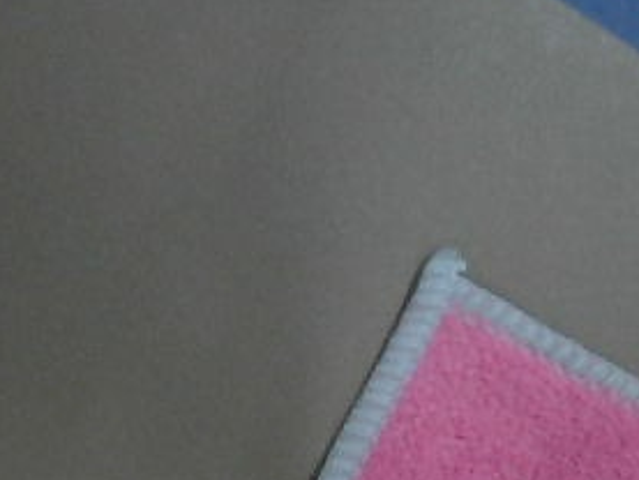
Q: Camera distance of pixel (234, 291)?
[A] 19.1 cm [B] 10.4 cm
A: A
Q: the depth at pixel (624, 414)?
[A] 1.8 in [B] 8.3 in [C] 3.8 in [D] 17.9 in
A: B
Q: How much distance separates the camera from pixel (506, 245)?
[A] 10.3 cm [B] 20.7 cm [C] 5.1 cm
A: B
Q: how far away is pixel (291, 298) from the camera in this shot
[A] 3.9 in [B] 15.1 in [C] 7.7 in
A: C
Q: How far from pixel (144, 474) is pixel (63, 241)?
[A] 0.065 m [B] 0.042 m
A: B
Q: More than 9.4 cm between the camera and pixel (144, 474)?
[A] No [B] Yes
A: B
